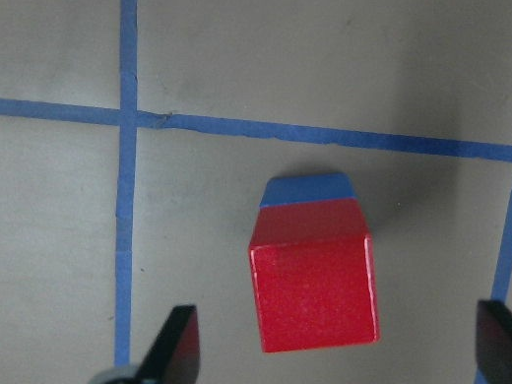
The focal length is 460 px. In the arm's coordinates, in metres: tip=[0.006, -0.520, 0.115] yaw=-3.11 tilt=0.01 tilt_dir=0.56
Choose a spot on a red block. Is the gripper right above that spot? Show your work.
Red block: pixel (310, 250)
Spot straight below the gripper: (330, 286)
Gap right in the image ≈ -0.008 m
Gap up in the image ≈ 0.014 m
Image right, in the arm's axes = (cos(yaw), sin(yaw)) = (cos(-3.11), sin(-3.11)) = (-1.000, -0.032)
Image up, in the arm's axes = (-sin(yaw), cos(yaw)) = (0.032, -1.000)
Move = gap right × image right + gap up × image up = -0.008 × (-1.000, -0.032) + 0.014 × (0.032, -1.000) = (0.008, -0.014) m
Target = tip + move = (0.006, -0.520) + (0.008, -0.014) = (0.014, -0.534) m
Length of the move = √(0.008² + (-0.014)²) = 0.016 m
Lined up (within 0.02 m)? 0.016 < 0.02, so yes
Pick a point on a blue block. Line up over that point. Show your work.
Blue block: pixel (284, 191)
Spot straight below the gripper: (330, 286)
Gap right in the image ≈ -0.020 m
Gap up in the image ≈ 0.024 m
Image right, in the arm's axes = (cos(yaw), sin(yaw)) = (cos(-3.11), sin(-3.11)) = (-1.000, -0.032)
Image up, in the arm's axes = (-sin(yaw), cos(yaw)) = (0.032, -1.000)
Move = gap right × image right + gap up × image up = -0.020 × (-1.000, -0.032) + 0.024 × (0.032, -1.000) = (0.021, -0.023) m
Target = tip + move = (0.006, -0.520) + (0.021, -0.023) = (0.027, -0.543) m
Length of the move = √(0.021² + (-0.023)²) = 0.031 m
Lined up to begin with (within 0.02 m)? 0.031 ≥ 0.02, so no
